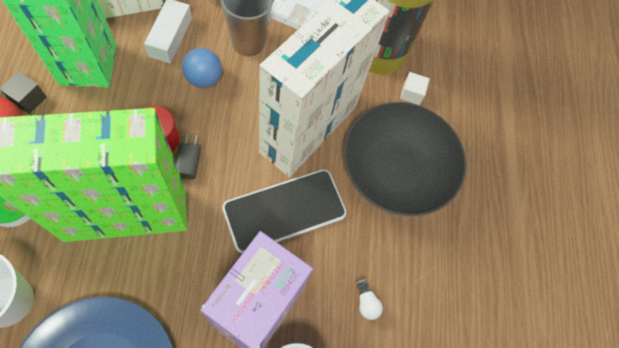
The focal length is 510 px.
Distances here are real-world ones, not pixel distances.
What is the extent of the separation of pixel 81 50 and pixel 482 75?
1.948ft

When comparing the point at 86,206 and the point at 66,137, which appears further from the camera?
the point at 86,206

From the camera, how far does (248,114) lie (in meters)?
0.754

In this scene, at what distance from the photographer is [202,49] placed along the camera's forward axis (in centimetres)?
72.7

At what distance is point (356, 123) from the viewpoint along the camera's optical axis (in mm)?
713

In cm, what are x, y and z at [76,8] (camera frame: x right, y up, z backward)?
(-27.7, 19.6, -60.8)

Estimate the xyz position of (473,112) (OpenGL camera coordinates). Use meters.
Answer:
(0.254, 0.096, -0.792)

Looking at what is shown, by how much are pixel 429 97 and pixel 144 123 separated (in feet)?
1.532

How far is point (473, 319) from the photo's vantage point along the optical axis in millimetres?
672

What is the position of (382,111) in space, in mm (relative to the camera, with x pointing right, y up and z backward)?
(104, 90, -734)

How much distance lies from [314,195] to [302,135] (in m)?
0.113

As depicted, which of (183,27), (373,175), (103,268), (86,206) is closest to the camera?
(86,206)

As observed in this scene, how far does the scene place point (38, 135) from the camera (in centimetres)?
46.9

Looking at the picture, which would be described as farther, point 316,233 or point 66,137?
point 316,233

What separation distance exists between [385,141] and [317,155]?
103mm

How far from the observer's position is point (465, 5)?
2.857ft

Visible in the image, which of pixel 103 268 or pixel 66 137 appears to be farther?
pixel 103 268

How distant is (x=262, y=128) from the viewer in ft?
2.148

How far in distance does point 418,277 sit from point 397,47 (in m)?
0.326

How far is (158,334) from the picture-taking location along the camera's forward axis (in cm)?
60.9

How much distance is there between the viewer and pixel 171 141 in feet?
2.277

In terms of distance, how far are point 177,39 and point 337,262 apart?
1.338 ft

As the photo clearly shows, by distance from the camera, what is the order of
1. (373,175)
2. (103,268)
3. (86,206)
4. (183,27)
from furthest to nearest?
1. (183,27)
2. (373,175)
3. (103,268)
4. (86,206)
